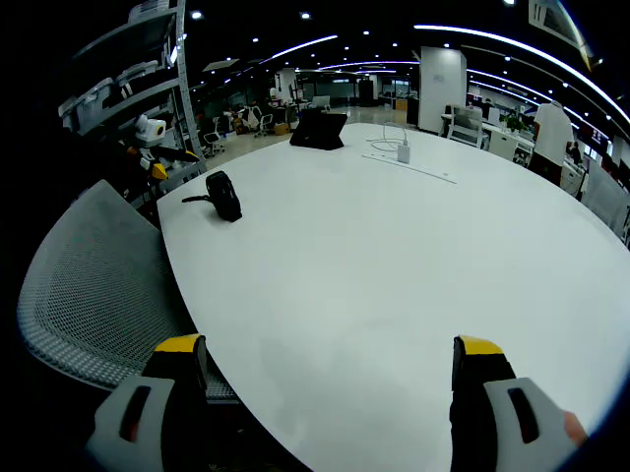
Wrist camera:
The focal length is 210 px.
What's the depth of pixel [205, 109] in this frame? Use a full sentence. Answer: Pixel [205, 109] is at a depth of 176.2 inches.
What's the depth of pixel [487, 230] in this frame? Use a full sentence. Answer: Pixel [487, 230] is at a depth of 12.0 inches.
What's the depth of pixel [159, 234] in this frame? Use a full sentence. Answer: Pixel [159, 234] is at a depth of 15.4 inches.
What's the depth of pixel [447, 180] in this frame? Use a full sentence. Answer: Pixel [447, 180] is at a depth of 18.5 inches.
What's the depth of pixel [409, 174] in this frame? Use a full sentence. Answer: Pixel [409, 174] is at a depth of 19.6 inches.
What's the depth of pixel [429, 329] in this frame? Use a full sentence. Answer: Pixel [429, 329] is at a depth of 7.5 inches.
